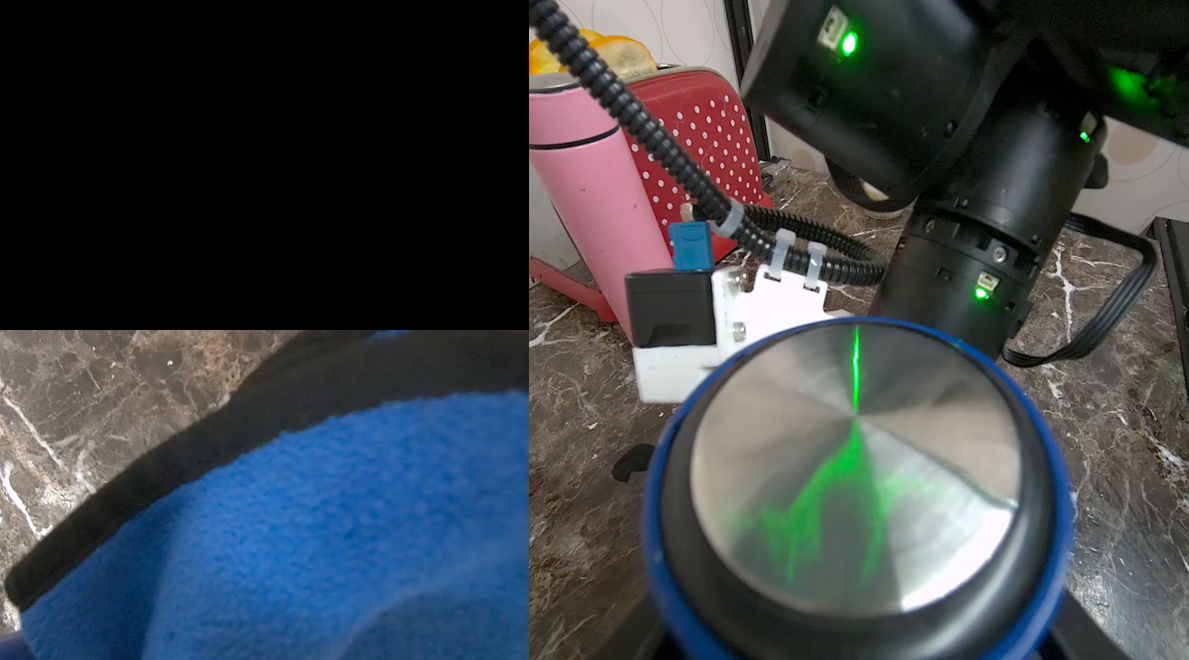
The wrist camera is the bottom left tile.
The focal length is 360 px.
From where this photo was taken, how far away is the point at (80, 496)?
Options: 43 millimeters | 201 millimeters | 20 millimeters | 93 millimeters
201 millimeters
Camera distance of the point at (17, 460)?
Options: 348 millimeters | 221 millimeters
221 millimeters
From where this photo was taken, how far away is the point at (174, 425)?
Options: 92 millimeters | 186 millimeters
186 millimeters
If I drew a straight line from the point at (174, 425) to the point at (220, 371), how long would it be?
Options: 33 millimeters | 18 millimeters | 62 millimeters
33 millimeters
How far from the camera would you say the point at (220, 371) is?
Options: 182 millimeters | 102 millimeters
182 millimeters
From where this photo was taken, how far away is the point at (129, 412)?
Options: 300 millimeters | 701 millimeters | 196 millimeters | 459 millimeters
196 millimeters
How far away from the viewer does the point at (161, 409) sit?
Options: 190 millimeters | 294 millimeters
190 millimeters
Give me the depth of the point at (182, 423).
Options: 185 millimeters | 39 millimeters | 85 millimeters
185 millimeters
